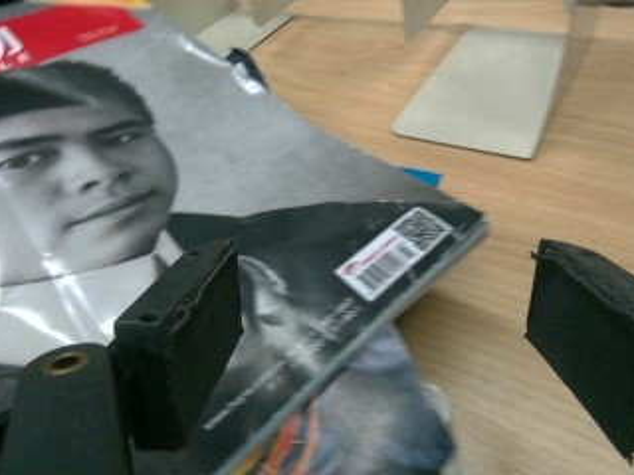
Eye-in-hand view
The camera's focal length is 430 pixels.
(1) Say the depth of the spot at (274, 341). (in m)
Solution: 0.117 metres
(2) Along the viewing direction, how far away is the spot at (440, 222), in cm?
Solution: 14.1 centimetres
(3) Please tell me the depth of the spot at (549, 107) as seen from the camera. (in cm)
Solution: 21.0 centimetres
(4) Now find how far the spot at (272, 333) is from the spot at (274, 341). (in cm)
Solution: 0.3 centimetres
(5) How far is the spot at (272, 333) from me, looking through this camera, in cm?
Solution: 11.9 centimetres
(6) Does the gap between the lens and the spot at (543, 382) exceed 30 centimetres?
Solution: No
